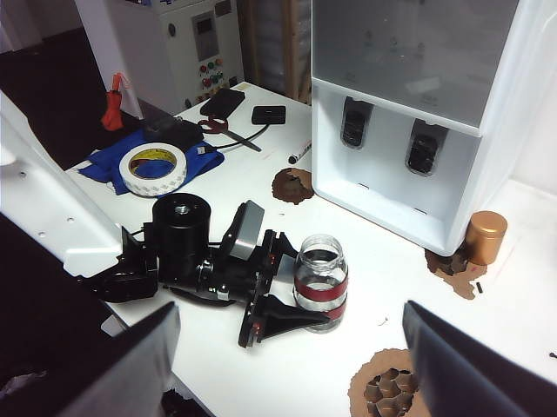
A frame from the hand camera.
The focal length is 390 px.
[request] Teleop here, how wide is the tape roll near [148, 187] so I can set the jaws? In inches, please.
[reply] 4.4 inches
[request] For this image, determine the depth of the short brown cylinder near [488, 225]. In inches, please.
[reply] 21.1 inches
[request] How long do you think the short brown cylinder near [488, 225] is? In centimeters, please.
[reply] 7.8 centimeters
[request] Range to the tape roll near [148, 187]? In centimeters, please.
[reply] 67.5 centimeters
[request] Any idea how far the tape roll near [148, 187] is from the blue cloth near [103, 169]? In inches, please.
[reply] 5.5 inches
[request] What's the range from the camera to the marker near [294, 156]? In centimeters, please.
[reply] 76.4 centimeters
